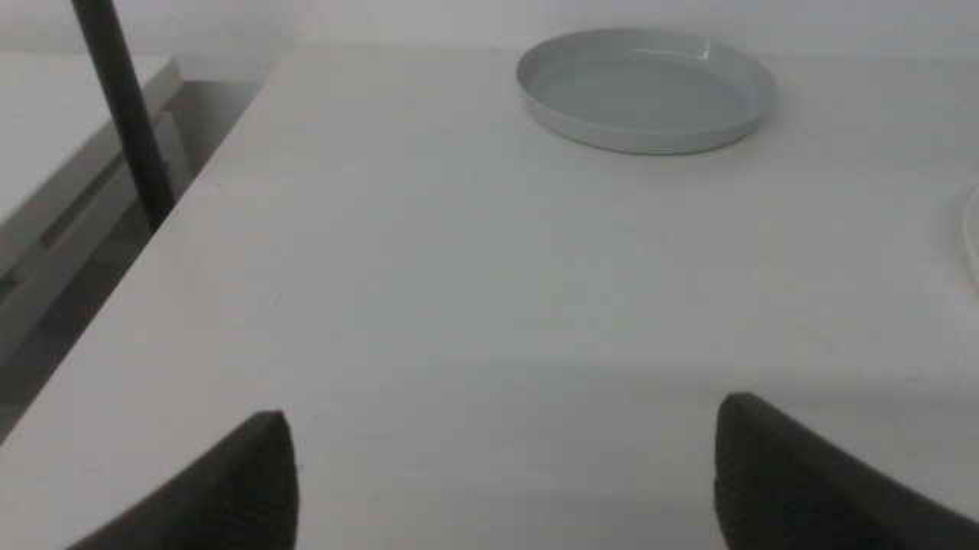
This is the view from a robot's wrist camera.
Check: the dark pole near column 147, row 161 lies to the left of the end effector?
yep
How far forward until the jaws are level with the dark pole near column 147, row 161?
Ignoring sideways offset, the dark pole near column 147, row 161 is ahead of the fingertips along the tool axis by 29.2 cm.
